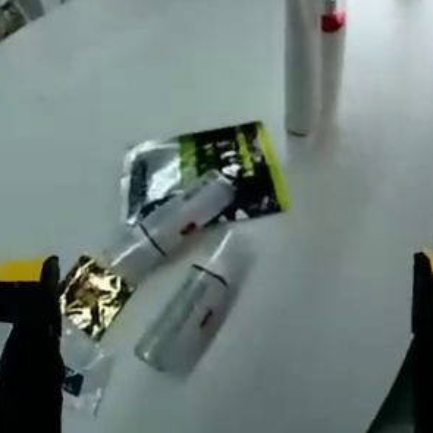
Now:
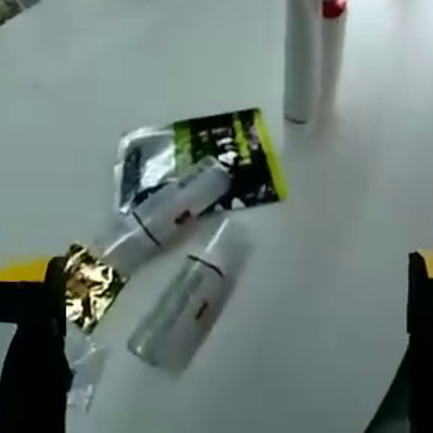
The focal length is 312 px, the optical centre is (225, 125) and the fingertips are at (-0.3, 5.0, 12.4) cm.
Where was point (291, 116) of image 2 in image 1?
[292, 130]
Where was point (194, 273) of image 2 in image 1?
[199, 282]
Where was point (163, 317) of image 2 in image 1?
[169, 323]
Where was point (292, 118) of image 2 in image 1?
[293, 131]
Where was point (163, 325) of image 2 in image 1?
[170, 330]
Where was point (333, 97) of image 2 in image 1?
[334, 110]
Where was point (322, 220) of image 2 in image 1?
[323, 231]
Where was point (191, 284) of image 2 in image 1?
[196, 292]
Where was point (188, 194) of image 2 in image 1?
[193, 206]
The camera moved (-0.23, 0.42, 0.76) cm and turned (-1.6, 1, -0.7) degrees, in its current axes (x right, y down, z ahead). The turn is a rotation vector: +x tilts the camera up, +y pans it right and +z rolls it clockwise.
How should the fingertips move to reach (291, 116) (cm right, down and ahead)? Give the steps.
Match in image 1: (292, 130)
Lens distortion: small
With the camera's turn undone = (292, 130) rotated by (1.6, -1, 0.7) degrees = (286, 122)
Shift in y = 122 − 116 = 6 px, too small to triangulate
Estimated depth ≈ 27.8 cm
Right of the camera = (x − centre x) × depth ÷ focal length = (291 − 225) × 27.8 ÷ 312 = 5.9 cm
Down from the camera = (y − centre y) × depth ÷ focal length = (116 − 125) × 27.8 ÷ 312 = -0.8 cm
Offset = (right, down, depth) − fingertips = (5.9, -0.8, 27.8) − (-0.3, 5.0, 12.4) = (6.2, -5.8, 15.4) cm
Between the fingers? no
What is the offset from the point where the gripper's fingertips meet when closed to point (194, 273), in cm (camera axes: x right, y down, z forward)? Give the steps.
Match in image 1: (199, 282)
Lens distortion: too large to triangulate
Estimated depth ≈ 19.2 cm
Right of the camera ≈ -2.1 cm
Down from the camera ≈ 10.0 cm
Offset = (right, down, depth) − fingertips = (-2.1, 10.0, 19.2) − (-0.3, 5.0, 12.4) = (-1.8, 5.0, 6.8) cm
Between the fingers? no
